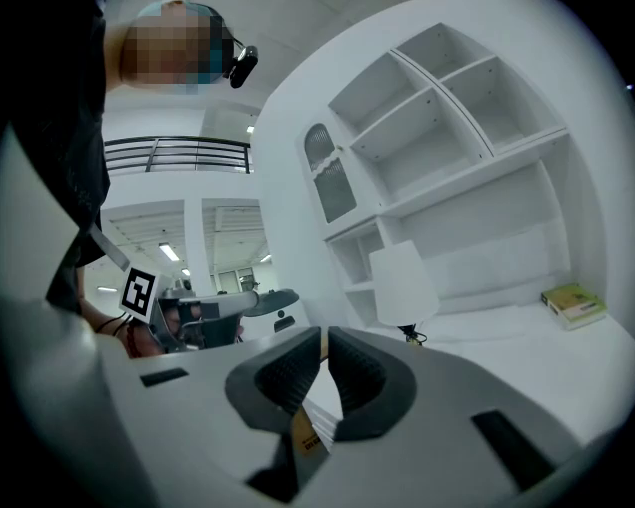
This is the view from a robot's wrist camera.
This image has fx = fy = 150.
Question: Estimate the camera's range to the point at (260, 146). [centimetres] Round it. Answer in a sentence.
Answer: The camera sees the point at (260, 146) at a depth of 190 cm.

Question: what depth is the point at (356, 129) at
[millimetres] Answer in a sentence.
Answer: From the lens, the point at (356, 129) is about 668 mm away.

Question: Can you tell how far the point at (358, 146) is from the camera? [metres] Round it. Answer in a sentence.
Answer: The point at (358, 146) lies at roughly 0.54 m from the camera.

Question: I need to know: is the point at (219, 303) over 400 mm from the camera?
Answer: no

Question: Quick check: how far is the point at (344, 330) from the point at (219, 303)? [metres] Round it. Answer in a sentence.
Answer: Between the point at (344, 330) and the point at (219, 303), the distance is 0.17 m.

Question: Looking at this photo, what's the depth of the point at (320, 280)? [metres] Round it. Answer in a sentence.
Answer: The camera sees the point at (320, 280) at a depth of 1.20 m.

